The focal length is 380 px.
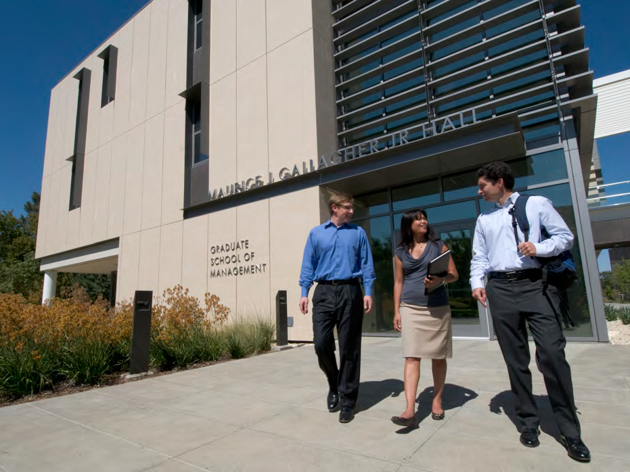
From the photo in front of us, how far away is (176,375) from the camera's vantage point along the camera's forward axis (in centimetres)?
518

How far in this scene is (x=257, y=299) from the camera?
34.2 feet

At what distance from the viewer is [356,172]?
346 inches

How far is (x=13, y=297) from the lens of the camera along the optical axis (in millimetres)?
7688

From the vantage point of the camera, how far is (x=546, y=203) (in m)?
2.68

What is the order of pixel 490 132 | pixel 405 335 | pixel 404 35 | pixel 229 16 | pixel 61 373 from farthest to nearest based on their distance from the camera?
pixel 229 16 → pixel 404 35 → pixel 490 132 → pixel 61 373 → pixel 405 335

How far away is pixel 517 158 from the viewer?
7.98 metres

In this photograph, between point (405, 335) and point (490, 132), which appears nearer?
point (405, 335)

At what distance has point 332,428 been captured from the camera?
9.42 feet

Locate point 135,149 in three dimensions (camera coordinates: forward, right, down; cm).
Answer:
(1596, -760, -364)

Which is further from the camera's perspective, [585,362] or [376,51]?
[376,51]

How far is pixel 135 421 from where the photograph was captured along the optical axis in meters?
3.20

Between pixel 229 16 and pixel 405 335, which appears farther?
pixel 229 16

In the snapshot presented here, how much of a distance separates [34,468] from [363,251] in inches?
110

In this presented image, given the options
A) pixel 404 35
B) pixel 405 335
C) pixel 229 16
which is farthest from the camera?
pixel 229 16

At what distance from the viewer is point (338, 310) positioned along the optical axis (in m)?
3.28

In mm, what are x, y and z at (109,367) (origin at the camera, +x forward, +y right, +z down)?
(5426, -2957, 1892)

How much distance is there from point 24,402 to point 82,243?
16.0 metres

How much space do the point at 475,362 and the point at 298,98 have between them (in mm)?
7931

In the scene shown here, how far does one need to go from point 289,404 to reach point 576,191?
6.66 meters

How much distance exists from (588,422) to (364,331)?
269 inches

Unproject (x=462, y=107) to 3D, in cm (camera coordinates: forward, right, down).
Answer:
(871, 336, -292)

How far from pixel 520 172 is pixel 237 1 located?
10655 mm
